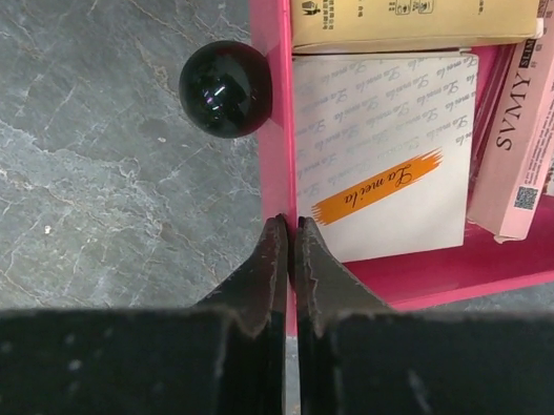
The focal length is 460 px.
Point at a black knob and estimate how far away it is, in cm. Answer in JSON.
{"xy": [224, 76], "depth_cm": 13.5}
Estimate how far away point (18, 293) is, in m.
0.238
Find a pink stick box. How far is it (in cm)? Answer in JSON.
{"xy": [544, 78], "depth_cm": 16.2}
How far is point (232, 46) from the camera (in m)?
0.139
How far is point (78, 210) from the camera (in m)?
0.235
